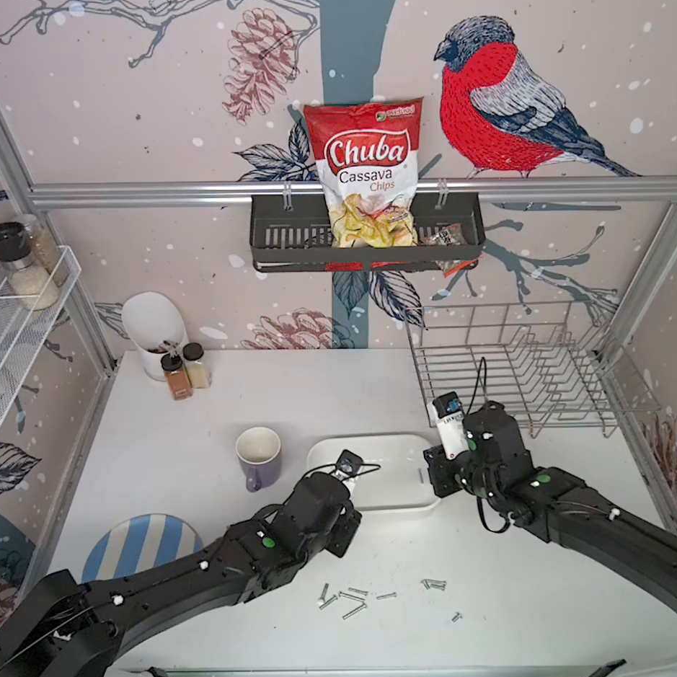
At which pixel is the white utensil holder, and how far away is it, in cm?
(157, 324), 112.9 cm
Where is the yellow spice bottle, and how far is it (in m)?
(200, 375), 1.147 m
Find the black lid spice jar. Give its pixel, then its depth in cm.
(11, 243), 79.9 cm
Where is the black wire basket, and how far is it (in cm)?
(287, 236), 95.3 cm
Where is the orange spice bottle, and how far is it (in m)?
(181, 386), 1.130 m
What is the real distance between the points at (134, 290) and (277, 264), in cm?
38.4
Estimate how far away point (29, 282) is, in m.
0.85
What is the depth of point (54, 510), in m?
1.05
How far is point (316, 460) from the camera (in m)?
1.00
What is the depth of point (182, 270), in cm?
112.1
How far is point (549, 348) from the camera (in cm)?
121.1
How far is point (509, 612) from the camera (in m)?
0.86
